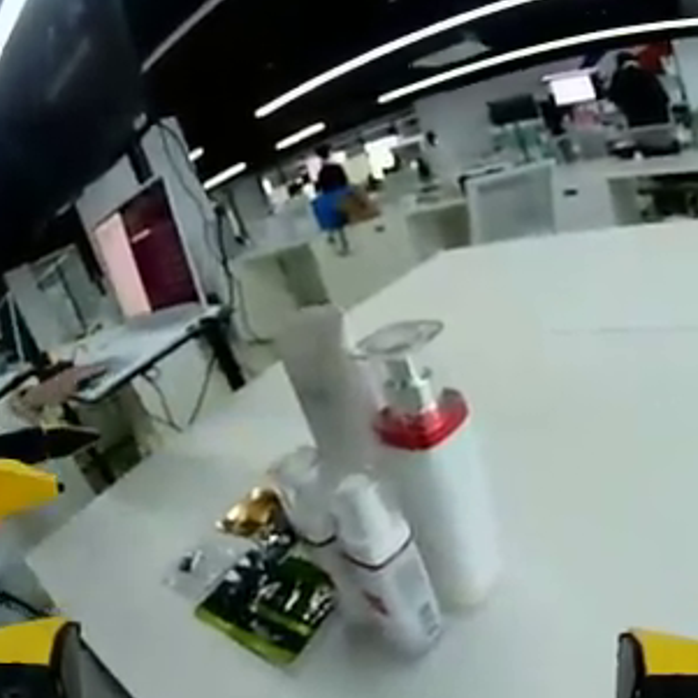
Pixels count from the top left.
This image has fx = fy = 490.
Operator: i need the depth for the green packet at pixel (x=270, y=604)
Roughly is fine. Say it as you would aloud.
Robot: Thirteen inches.
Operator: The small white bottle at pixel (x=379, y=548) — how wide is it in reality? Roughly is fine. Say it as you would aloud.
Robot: One inch.
